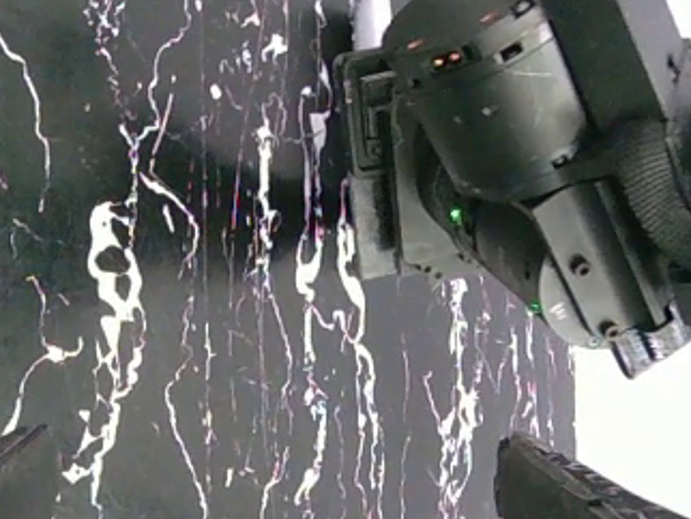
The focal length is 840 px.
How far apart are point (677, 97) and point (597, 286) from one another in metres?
0.058

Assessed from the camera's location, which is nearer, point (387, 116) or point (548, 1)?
point (548, 1)

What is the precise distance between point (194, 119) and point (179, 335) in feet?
0.297

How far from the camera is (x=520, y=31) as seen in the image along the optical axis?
22.1 cm

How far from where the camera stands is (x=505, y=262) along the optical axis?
27.8cm

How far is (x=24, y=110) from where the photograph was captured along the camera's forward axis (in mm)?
277

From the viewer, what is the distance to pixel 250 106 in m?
0.385

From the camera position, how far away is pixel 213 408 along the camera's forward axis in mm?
349

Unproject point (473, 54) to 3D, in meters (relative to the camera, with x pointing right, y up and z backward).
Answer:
(0.032, 0.052, -0.224)

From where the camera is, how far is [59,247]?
0.285 metres

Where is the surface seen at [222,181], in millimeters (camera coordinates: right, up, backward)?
(-54, 33, -363)

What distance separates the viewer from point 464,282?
58.0cm

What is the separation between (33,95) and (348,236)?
206 millimetres

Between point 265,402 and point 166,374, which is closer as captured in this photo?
point 166,374

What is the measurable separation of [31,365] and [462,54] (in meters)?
0.168

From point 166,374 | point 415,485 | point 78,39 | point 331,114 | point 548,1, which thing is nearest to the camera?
point 548,1

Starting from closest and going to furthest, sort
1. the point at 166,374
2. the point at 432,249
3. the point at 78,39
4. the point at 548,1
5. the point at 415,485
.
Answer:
1. the point at 548,1
2. the point at 78,39
3. the point at 166,374
4. the point at 432,249
5. the point at 415,485

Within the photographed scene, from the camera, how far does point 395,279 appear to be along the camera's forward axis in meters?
0.494

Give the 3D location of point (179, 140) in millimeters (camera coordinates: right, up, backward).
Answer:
(-68, 48, -342)

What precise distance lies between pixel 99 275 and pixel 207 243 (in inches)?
2.44

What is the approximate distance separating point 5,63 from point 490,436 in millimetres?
445

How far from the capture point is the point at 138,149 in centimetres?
32.2

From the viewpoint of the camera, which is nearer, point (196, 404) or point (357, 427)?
point (196, 404)
